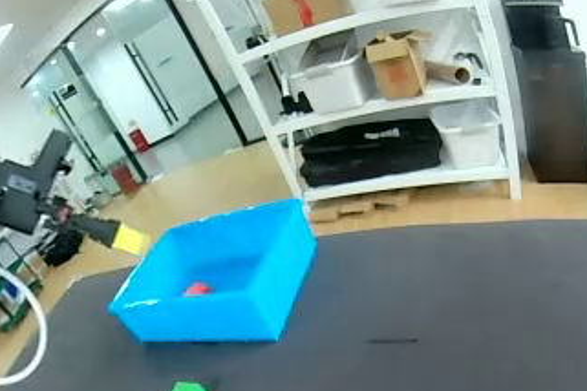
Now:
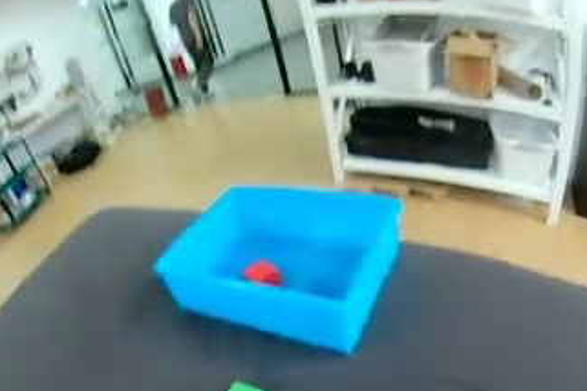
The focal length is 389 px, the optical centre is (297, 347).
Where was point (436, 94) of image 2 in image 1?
[372, 105]
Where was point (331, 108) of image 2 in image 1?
[281, 146]
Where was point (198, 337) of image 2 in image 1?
[155, 359]
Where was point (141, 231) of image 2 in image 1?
[107, 288]
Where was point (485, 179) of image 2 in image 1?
[441, 174]
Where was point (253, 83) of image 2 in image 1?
[211, 141]
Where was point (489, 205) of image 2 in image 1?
[451, 197]
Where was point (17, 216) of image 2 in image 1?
[15, 314]
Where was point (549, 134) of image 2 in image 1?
[489, 111]
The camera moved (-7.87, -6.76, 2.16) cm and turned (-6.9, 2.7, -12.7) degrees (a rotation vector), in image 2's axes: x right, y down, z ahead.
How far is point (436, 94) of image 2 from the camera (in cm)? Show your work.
Match in image 1: (372, 105)
Lens distortion: too large to triangulate
Estimated depth ~ 125.4 cm
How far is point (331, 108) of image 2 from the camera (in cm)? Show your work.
Match in image 1: (281, 146)
Lens distortion: too large to triangulate
Estimated depth ~ 157.9 cm
